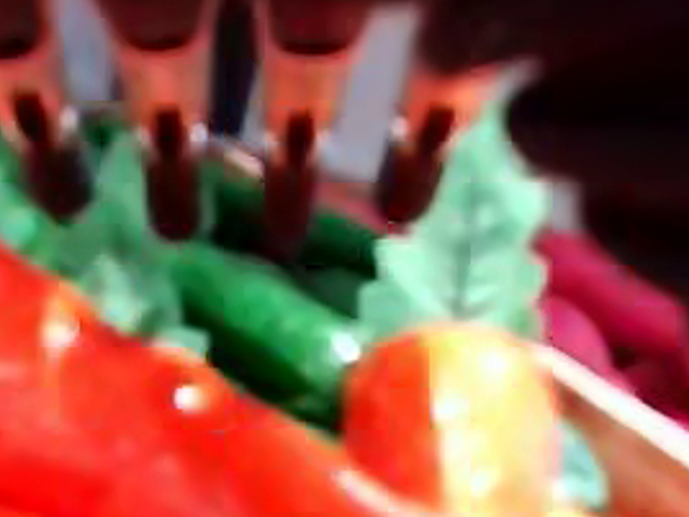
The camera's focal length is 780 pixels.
<question>How far away does the spot at pixel (47,417) sit from the point where this was shot? Reply in plain English.</question>
<answer>Looks like 9.7 centimetres.</answer>
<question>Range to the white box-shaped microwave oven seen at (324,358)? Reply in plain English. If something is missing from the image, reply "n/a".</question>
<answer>n/a</answer>
